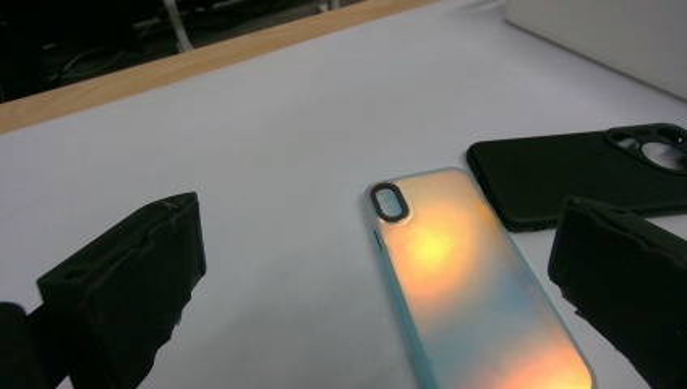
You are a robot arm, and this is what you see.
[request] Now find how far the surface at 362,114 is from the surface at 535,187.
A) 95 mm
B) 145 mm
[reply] B
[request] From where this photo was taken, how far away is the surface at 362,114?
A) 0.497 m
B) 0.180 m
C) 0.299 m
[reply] C
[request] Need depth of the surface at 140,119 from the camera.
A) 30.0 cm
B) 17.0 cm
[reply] A
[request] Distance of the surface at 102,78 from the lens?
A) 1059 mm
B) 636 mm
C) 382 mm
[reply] C
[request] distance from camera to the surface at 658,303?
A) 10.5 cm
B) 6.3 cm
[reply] B
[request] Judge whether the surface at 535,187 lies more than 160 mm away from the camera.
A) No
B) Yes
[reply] B
